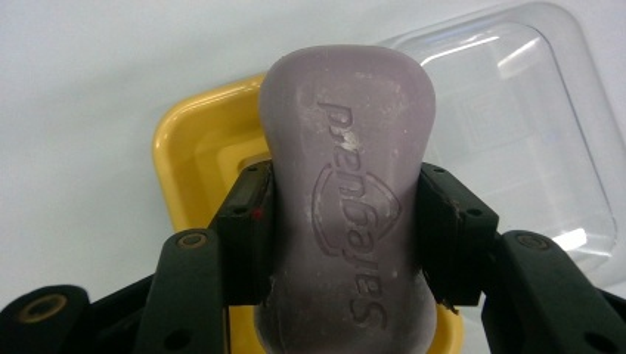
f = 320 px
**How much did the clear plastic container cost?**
can't tell from the photo

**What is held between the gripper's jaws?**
a purple bar of soap

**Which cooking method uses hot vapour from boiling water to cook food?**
steaming

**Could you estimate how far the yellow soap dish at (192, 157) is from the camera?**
0.132 m

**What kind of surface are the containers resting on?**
a plain white surface

